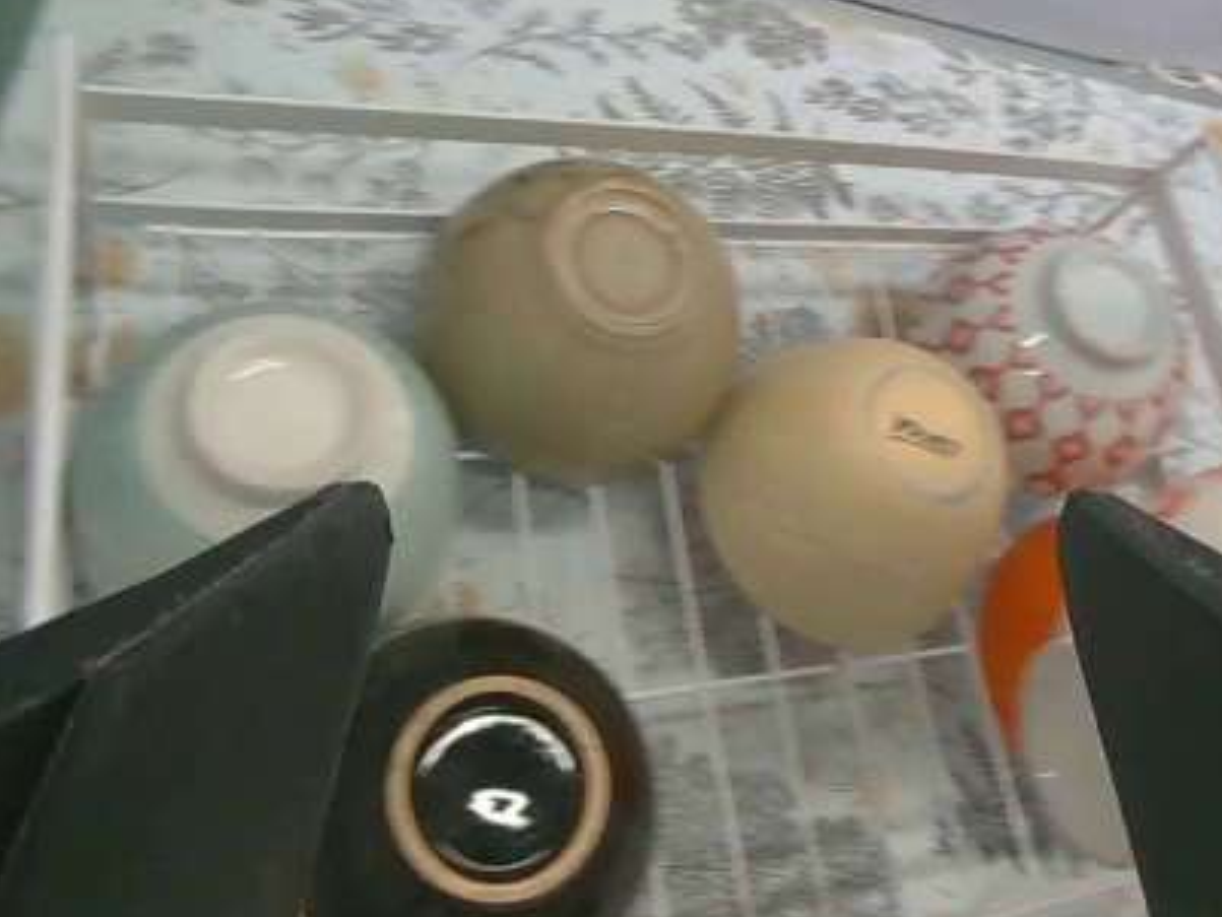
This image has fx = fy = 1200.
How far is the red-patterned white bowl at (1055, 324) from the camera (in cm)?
45.7
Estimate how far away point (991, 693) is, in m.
0.43
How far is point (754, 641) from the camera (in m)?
0.45
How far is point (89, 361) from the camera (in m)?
0.40
